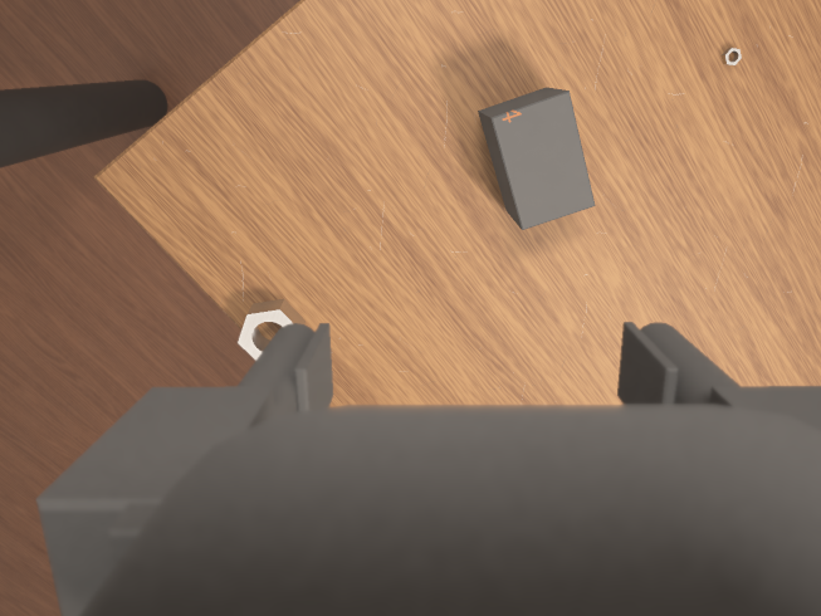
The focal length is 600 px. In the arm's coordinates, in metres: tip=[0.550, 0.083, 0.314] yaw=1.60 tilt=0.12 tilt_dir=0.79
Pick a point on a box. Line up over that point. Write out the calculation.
Box: at (537, 156)
Spot straight below the gripper: (417, 173)
Gap right in the picture ≈ 0.067 m
Gap up in the picture ≈ 0.018 m
Picture right, in the arm's axes = (cos(yaw), sin(yaw)) = (cos(1.60), sin(1.60)) = (-0.029, 1.000)
Picture up, in the arm's axes = (-sin(yaw), cos(yaw)) = (-1.000, -0.029)
Move = gap right × picture right + gap up × picture up = 0.067 × (-0.029, 1.000) + 0.018 × (-1.000, -0.029) = (-0.020, 0.066) m
Goal = tip + move = (0.550, 0.083) + (-0.020, 0.066) = (0.530, 0.149) m
Length of the move = √((-0.020)² + 0.066²) = 0.069 m
Lined up already (within 0.02 m)? 0.069 ≥ 0.02, so no
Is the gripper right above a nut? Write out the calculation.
Nut: at (265, 313)
Spot straight below the gripper: (417, 173)
Gap right in the picture ≈ -0.104 m
Gap up in the picture ≈ -0.088 m
Picture right, in the arm's axes = (cos(yaw), sin(yaw)) = (cos(1.60), sin(1.60)) = (-0.029, 1.000)
Picture up, in the arm's axes = (-sin(yaw), cos(yaw)) = (-1.000, -0.029)
Move = gap right × picture right + gap up × picture up = -0.104 × (-0.029, 1.000) + (-0.088) × (-1.000, -0.029) = (0.091, -0.101) m
Goal = tip + move = (0.550, 0.083) + (0.091, -0.101) = (0.641, -0.018) m
Length of the move = √(0.091² + (-0.101)²) = 0.136 m
Lined up (within 0.02 m)? 0.136 ≥ 0.02, so no
